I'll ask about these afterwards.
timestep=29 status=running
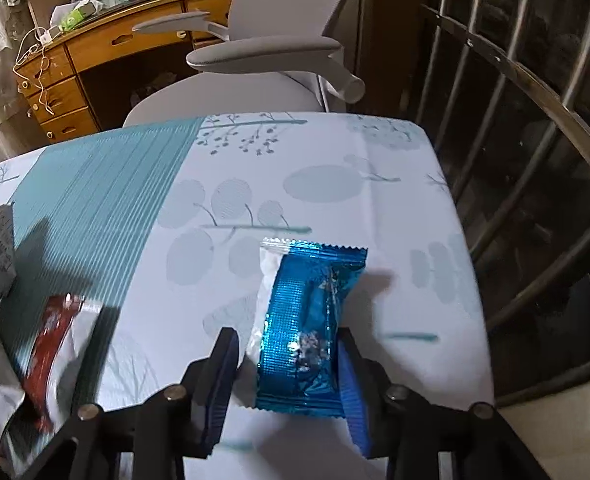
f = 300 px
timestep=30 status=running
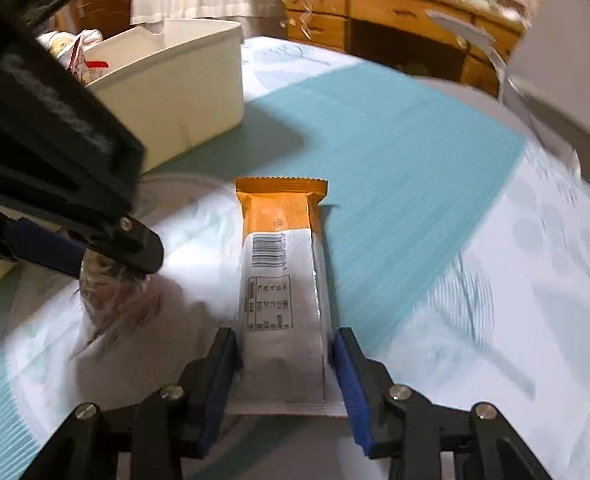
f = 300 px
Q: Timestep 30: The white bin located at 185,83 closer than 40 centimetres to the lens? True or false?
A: True
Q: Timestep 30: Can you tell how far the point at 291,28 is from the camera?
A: 113.3 centimetres from the camera.
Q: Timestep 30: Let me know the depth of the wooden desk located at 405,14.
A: The wooden desk located at 405,14 sits about 78.0 centimetres away.
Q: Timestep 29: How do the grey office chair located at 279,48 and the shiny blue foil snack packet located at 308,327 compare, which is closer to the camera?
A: The shiny blue foil snack packet is closer.
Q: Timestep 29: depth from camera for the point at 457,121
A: Estimated at 43.8 centimetres.
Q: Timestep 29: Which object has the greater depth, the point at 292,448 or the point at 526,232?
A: The more distant is the point at 526,232.
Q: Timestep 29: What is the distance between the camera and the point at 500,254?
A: Its depth is about 35.2 centimetres.
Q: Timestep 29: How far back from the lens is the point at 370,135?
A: Its depth is about 23.1 centimetres.
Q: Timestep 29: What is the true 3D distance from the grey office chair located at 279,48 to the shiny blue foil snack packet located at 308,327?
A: My estimate is 36.6 centimetres.
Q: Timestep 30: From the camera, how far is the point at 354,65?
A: 32.4 centimetres, roughly.
